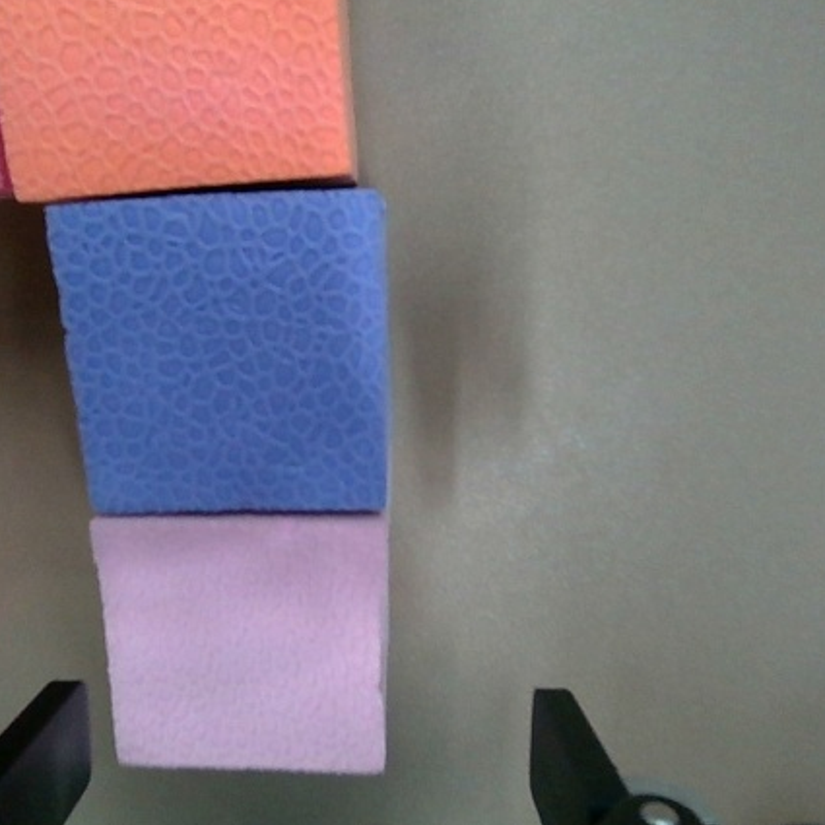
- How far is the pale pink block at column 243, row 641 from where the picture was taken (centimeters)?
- ~15.4 centimeters
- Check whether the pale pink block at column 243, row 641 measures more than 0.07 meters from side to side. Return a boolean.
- false
